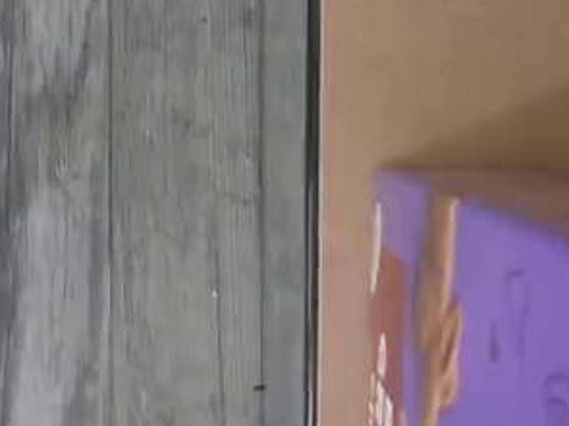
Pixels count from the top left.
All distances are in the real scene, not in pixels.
<question>Distance from the point at [402, 222] to the point at [286, 413]?</question>
<answer>approximately 160 mm</answer>
<question>What depth would a depth sensor at the camera report for the point at [429, 251]?</question>
<answer>approximately 192 mm</answer>
<question>In terms of distance to the camera, which is greater: the point at [298, 103] or the point at [402, 222]?</question>
<answer>the point at [298, 103]</answer>
<question>Would the point at [286, 413] be more than 550 mm from the camera in this shot?</question>
<answer>no</answer>
<question>Compute the depth of the point at [267, 162] in camera coordinates.</question>
<answer>approximately 368 mm</answer>
<question>Estimate the distance from the camera to the point at [170, 24].</question>
<answer>approximately 363 mm</answer>
<question>Estimate the distance from the camera to the point at [6, 120].</question>
<answer>approximately 364 mm</answer>
